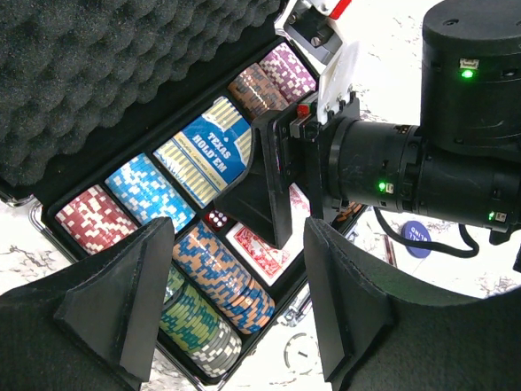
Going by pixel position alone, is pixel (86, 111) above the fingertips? yes
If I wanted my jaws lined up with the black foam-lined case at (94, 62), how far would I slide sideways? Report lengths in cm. 8.9 to the left
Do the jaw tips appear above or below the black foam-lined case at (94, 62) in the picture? below
